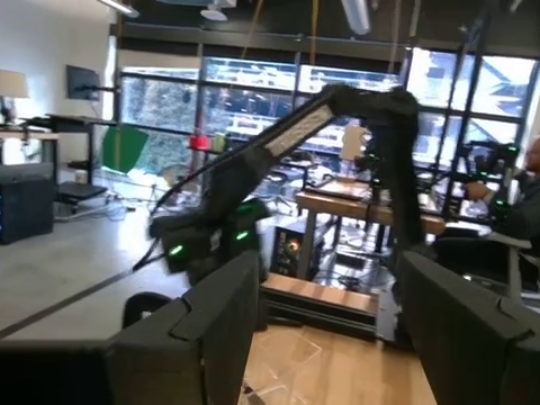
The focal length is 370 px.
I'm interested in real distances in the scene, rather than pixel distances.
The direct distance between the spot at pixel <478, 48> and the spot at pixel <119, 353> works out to 1.96 m.
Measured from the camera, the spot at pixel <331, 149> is 3.77 m away.
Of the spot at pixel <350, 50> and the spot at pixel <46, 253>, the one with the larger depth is the spot at pixel <350, 50>.
